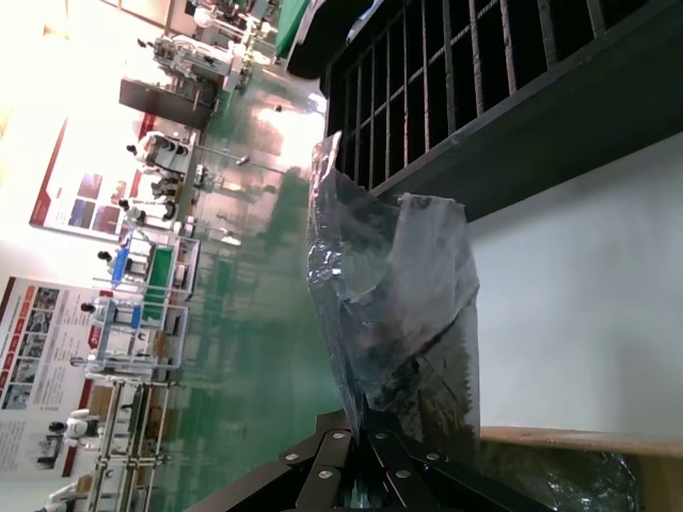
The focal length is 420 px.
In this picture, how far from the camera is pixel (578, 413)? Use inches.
~15.4 inches
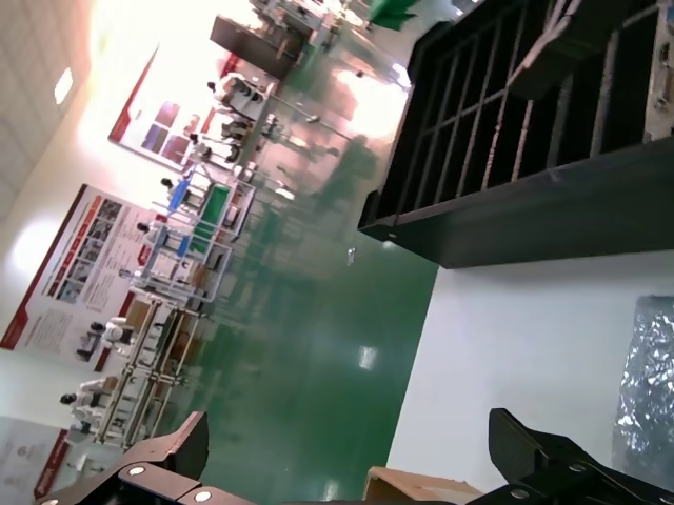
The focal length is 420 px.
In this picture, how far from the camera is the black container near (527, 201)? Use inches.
~13.9 inches
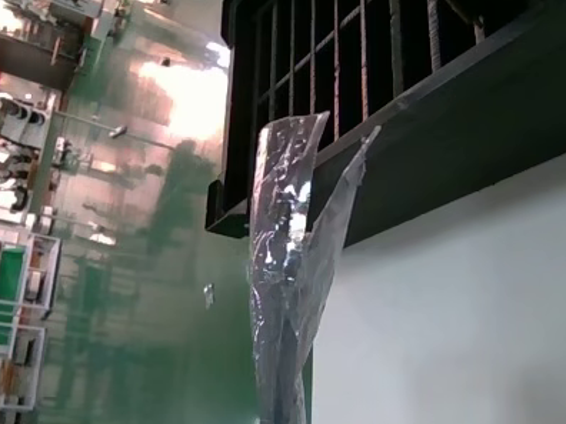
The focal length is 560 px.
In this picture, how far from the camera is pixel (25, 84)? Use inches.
~277.0 inches
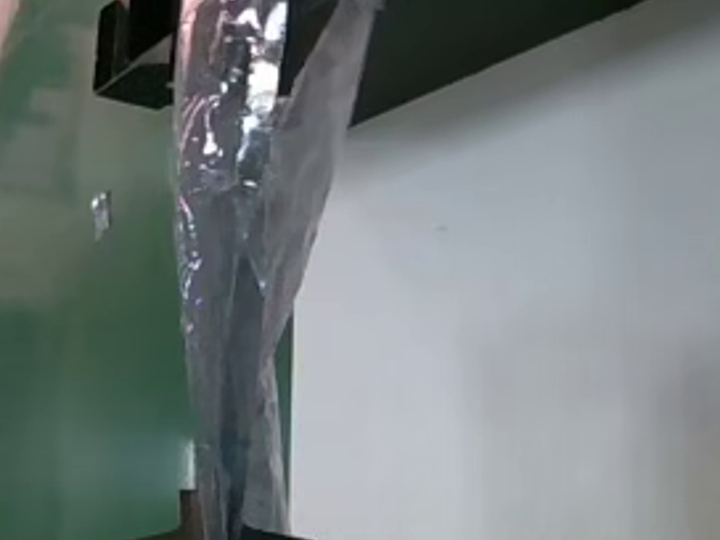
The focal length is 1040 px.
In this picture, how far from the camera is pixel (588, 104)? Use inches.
~20.9 inches
